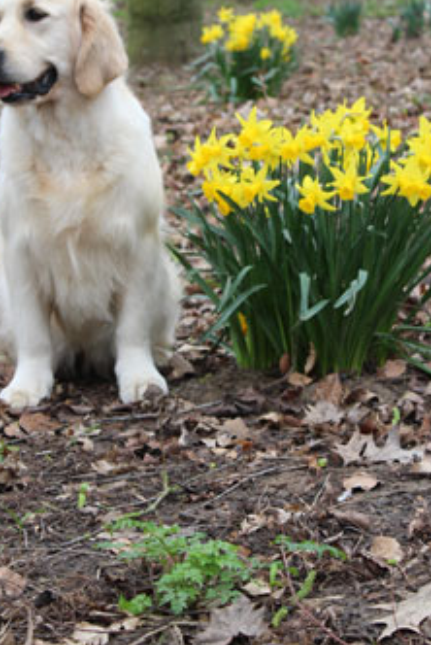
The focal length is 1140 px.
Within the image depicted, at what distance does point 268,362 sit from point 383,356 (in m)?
0.39

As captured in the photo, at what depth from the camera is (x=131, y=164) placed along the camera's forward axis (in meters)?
3.85

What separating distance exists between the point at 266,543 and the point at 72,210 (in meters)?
1.52

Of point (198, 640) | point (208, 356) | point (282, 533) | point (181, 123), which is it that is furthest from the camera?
point (181, 123)

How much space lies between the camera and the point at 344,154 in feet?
12.0

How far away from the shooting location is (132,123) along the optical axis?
3927mm

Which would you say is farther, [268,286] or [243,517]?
[268,286]

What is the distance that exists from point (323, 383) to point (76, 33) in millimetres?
1438

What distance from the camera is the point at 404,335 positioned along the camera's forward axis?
159 inches

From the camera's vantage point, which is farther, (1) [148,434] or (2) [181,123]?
(2) [181,123]

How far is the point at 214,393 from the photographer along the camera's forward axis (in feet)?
12.8

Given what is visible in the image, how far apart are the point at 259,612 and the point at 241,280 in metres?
1.47

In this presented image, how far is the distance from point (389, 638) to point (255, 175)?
1.70 m

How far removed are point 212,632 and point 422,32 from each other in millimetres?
9884

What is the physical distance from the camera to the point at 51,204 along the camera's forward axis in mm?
3853

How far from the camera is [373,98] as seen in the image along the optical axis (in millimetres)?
8014

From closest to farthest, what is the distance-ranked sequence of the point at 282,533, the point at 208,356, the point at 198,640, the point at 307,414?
1. the point at 198,640
2. the point at 282,533
3. the point at 307,414
4. the point at 208,356

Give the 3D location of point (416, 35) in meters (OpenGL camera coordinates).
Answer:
(1.91, 2.72, -10.83)

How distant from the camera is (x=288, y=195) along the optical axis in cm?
368

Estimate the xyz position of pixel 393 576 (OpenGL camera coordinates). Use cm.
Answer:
(39, -56, -259)

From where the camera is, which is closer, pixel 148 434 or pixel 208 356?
pixel 148 434

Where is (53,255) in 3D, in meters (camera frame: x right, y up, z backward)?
(-0.56, 0.23, -3.93)

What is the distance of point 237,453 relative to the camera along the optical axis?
3.34m
